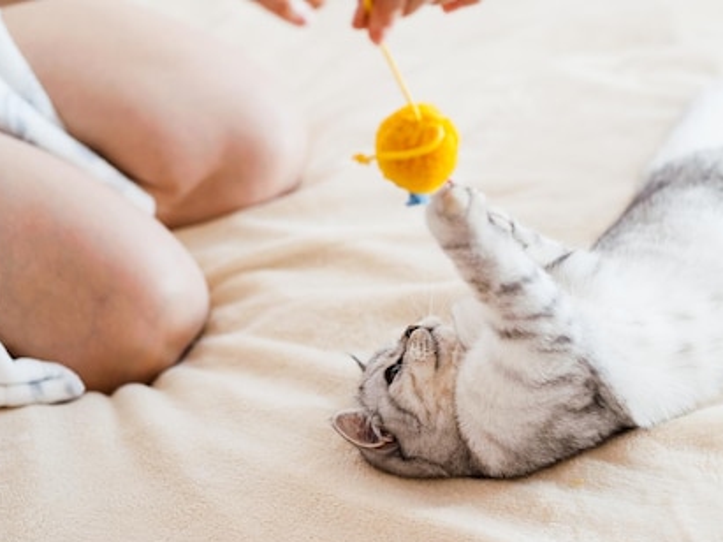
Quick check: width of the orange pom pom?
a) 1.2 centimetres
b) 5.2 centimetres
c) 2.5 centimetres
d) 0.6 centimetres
b
